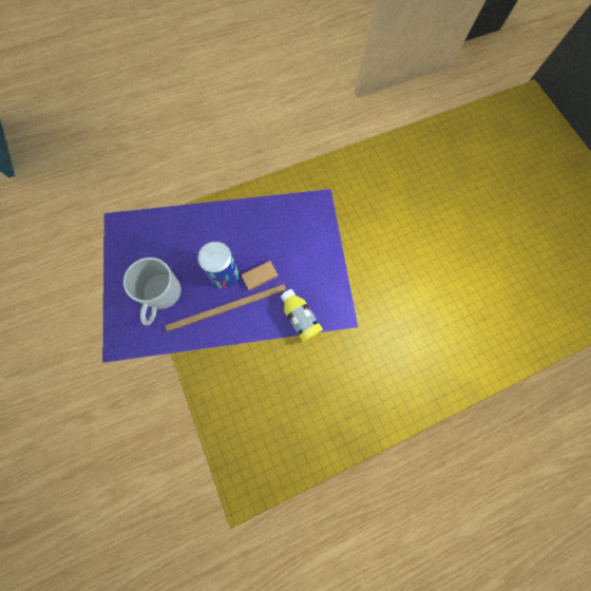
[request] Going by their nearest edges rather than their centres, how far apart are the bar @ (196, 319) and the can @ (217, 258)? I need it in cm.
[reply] 3.6
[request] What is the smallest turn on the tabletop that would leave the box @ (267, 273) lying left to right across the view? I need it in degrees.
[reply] 29
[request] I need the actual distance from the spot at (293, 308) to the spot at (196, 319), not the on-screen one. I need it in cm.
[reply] 22.0
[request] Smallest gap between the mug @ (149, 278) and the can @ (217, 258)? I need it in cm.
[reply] 6.4
